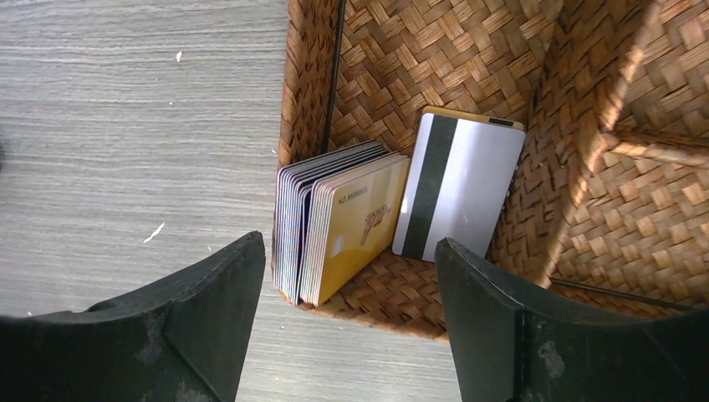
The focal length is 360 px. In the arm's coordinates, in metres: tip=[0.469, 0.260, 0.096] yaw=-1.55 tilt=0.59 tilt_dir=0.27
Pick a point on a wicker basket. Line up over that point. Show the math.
Wicker basket: at (535, 62)
Going straight down, the gripper lands at: (353, 234)
Offset right in the image ~ 0.084 m
Offset up in the image ~ 0.074 m
Image right, in the arm's axes = (cos(yaw), sin(yaw)) = (cos(-1.55), sin(-1.55)) = (0.021, -1.000)
Image up, in the arm's axes = (-sin(yaw), cos(yaw)) = (1.000, 0.021)
Move = offset right * image right + offset up * image up = 0.084 * (0.021, -1.000) + 0.074 * (1.000, 0.021) = (0.076, -0.082) m
Goal = tip + move = (0.469, 0.260) + (0.076, -0.082) = (0.545, 0.178) m
Distance to move = sqrt(0.076**2 + (-0.082)**2) = 0.112 m
Already lined up (within 0.02 m)? 0.112 >= 0.02, so no
